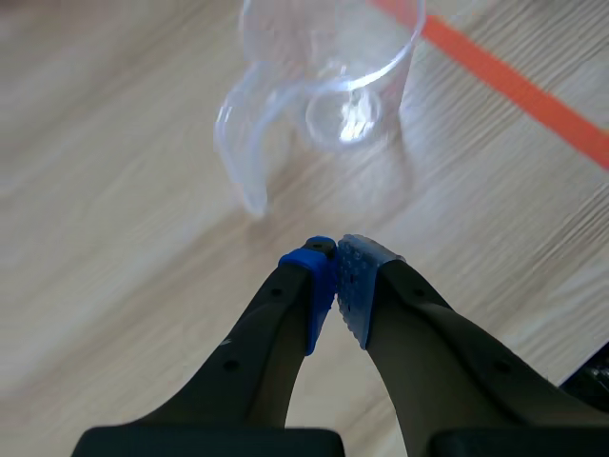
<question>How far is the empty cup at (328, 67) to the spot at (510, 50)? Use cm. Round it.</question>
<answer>13</answer>
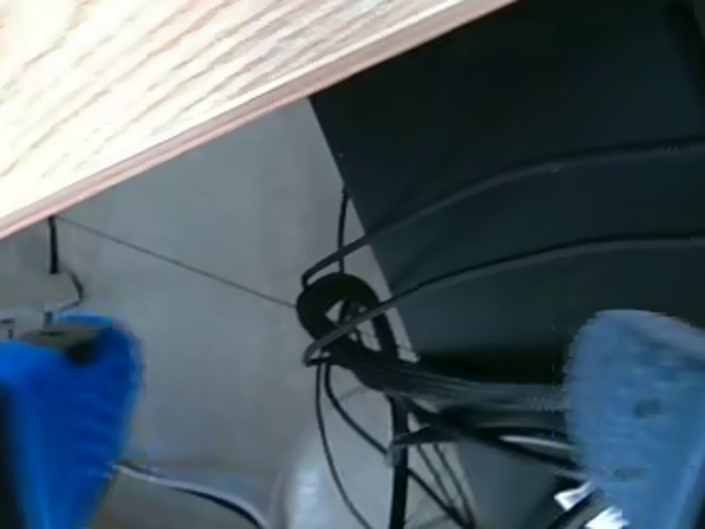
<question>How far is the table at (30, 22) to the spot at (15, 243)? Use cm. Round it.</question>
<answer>84</answer>
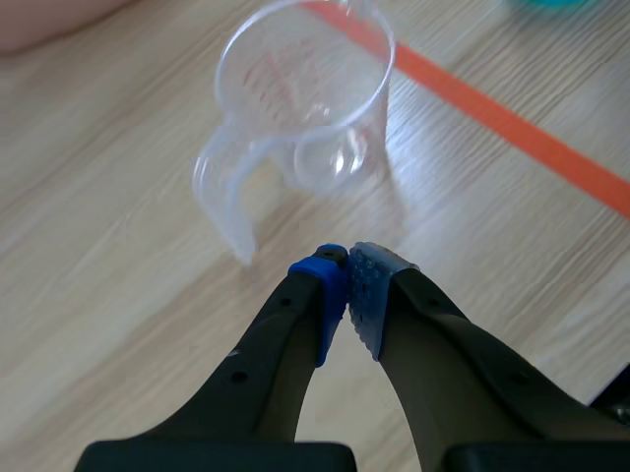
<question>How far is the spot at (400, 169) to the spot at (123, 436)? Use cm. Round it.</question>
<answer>24</answer>
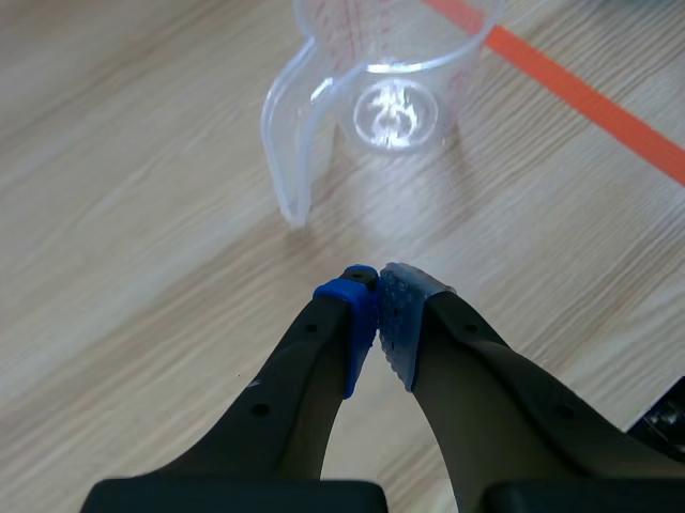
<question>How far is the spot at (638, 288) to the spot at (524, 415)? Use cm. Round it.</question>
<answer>19</answer>
